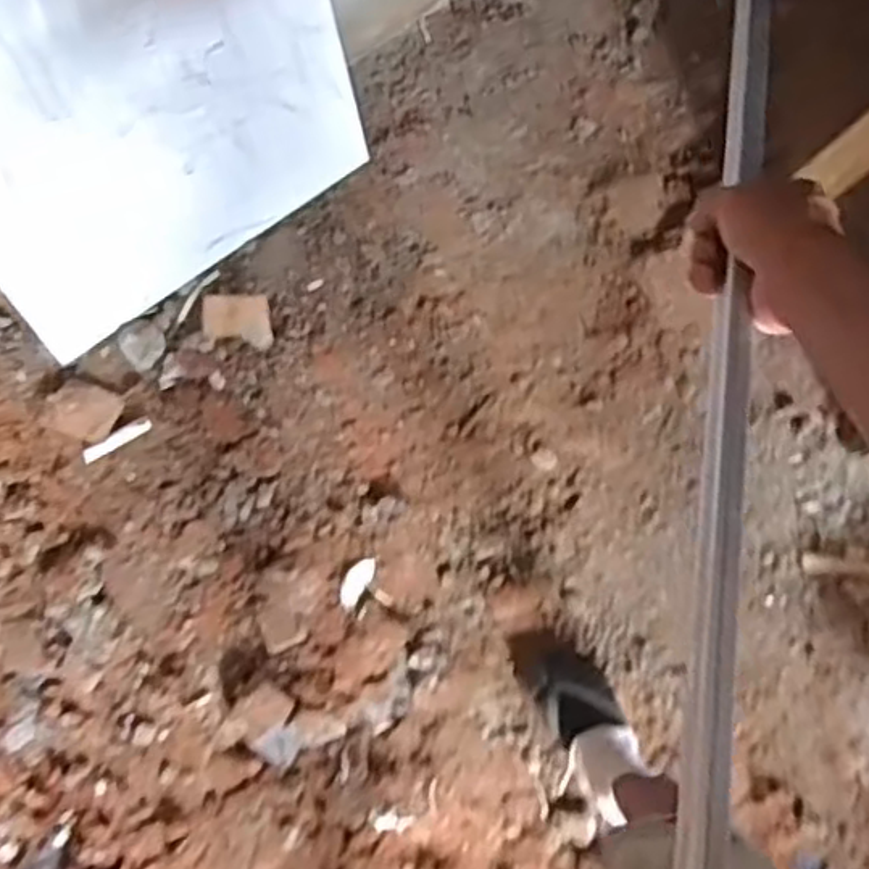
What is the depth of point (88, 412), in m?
1.428
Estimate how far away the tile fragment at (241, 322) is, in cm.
144.8
